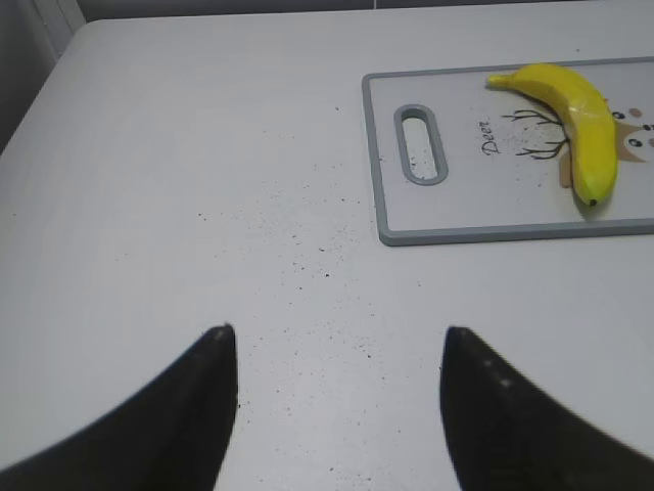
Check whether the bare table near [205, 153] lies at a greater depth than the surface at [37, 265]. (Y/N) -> Y
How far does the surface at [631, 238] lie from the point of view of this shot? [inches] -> about 15.9 inches
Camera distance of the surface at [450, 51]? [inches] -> about 22.4 inches
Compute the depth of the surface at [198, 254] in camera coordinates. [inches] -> about 16.2 inches
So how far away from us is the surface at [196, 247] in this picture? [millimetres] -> about 416 millimetres
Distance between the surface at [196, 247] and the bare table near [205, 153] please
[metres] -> about 0.111 metres
